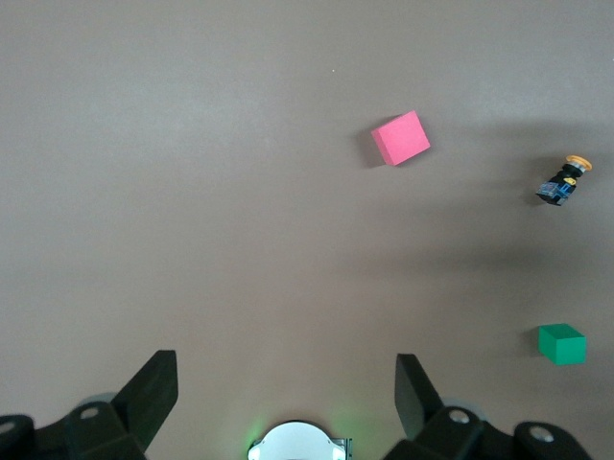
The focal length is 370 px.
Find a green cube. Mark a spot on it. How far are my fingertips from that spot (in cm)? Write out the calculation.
Where the fingertips would meet: pixel (286, 374), depth ≈ 16.4 cm
Green cube: pixel (561, 342), depth ≈ 61.8 cm
Forward = object depth - fingertip depth = 61.8 - 16.4 = 45.4 cm
Right of the fingertips ≈ 43.3 cm
Down from the fingertips ≈ 12.0 cm
Straight-line distance = sqrt(forward^2 + right^2 + down^2) = sqrt(45.4^2 + 43.3^2 + 12.0^2) = 63.9 cm
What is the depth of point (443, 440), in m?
0.10
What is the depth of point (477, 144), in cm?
60.1
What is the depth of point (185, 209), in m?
0.63
